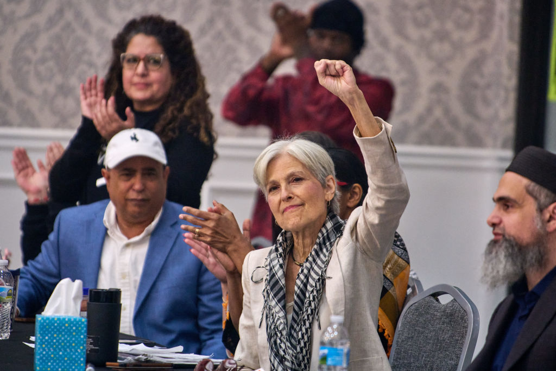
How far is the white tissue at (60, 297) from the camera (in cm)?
565.5
